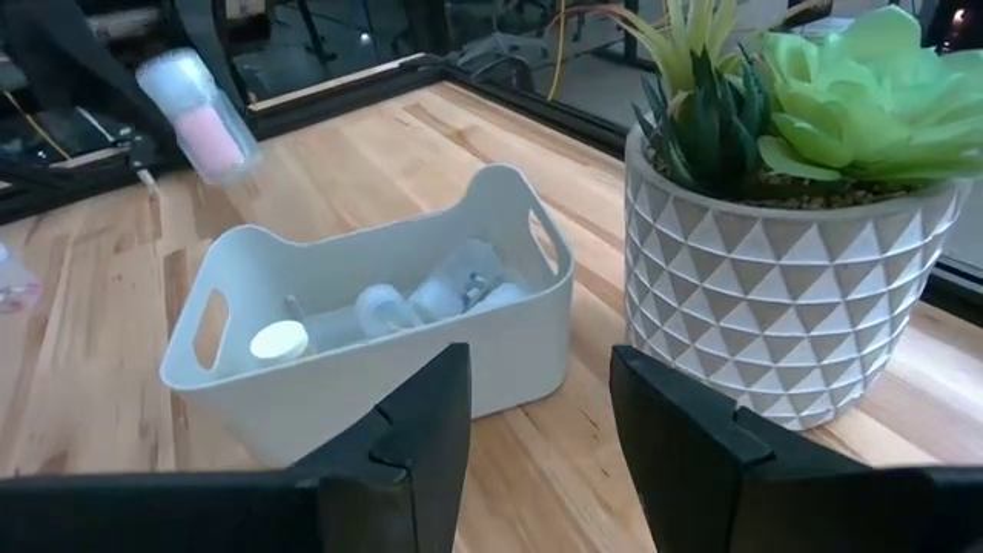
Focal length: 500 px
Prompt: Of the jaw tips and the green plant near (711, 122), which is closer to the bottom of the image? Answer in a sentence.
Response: The jaw tips are nearer the bottom of the image than the green plant near (711, 122).

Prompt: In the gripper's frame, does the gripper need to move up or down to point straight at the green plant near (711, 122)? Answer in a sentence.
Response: In the gripper frame, pointing straight at the green plant near (711, 122) requires the gripper to move up.

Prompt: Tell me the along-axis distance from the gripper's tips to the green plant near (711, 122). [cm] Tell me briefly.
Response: Roughly 9.3 centimeters ahead of the tips.

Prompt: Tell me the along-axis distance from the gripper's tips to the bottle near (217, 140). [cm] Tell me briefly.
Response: Roughly 15.8 centimeters ahead of the tips.

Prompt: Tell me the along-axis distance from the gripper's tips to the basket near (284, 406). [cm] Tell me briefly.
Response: Roughly 9.7 centimeters ahead of the tips.

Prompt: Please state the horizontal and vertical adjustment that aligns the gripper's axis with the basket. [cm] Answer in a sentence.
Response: Translate 11.0 centimeters to the left and 7.9 centimeters down.

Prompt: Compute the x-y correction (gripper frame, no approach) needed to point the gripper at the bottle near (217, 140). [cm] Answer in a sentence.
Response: To center the bottle near (217, 140) on the tool axis, the gripper moves 15.1 centimeters to the left and 3.4 centimeters up.

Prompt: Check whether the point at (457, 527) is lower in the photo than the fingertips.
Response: Yes.

